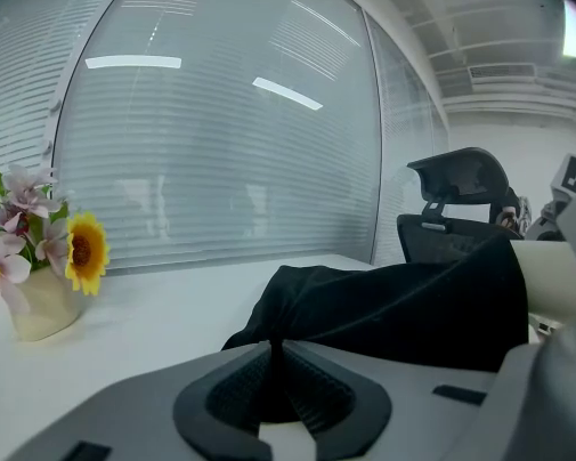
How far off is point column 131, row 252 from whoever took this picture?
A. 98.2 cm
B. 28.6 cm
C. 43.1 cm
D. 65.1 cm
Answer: B
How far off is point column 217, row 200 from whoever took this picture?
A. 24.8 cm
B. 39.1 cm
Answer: B
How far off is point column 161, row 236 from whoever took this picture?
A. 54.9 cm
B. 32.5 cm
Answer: B
